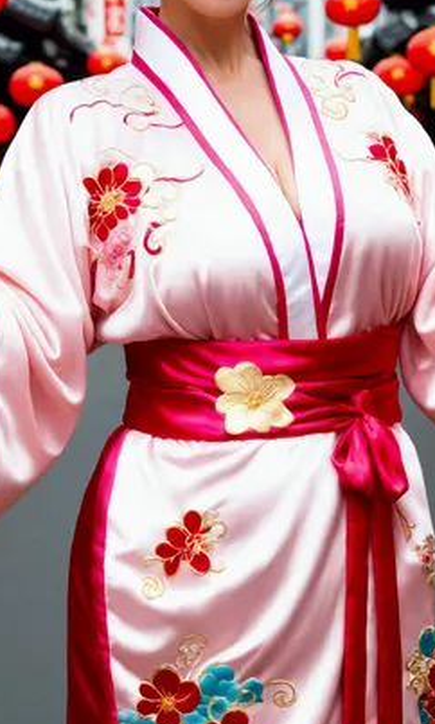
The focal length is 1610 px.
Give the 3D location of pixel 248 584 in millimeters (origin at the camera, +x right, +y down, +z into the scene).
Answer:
(48, 341, 2474)

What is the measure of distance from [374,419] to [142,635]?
0.50 metres

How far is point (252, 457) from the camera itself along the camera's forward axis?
2496 mm

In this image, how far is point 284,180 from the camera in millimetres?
2588

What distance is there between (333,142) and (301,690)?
876mm

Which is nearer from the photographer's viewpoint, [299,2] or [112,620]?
[112,620]

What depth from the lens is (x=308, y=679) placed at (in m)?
2.49

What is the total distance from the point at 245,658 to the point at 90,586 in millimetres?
280

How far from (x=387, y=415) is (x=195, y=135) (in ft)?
1.80

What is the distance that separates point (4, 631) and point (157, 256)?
15.9 ft

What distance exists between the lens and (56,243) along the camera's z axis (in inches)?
100.0

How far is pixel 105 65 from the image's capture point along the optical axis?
20.6 metres

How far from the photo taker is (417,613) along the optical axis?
2601 mm

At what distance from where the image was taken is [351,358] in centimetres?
254

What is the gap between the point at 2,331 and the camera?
2.45 m

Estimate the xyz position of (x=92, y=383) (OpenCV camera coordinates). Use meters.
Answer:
(-1.40, 0.24, 18.12)

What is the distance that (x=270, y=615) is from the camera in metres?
2.48

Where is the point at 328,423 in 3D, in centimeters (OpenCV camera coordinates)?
(17, 10, 253)

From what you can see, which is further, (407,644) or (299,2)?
(299,2)

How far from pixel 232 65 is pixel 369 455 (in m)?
0.72
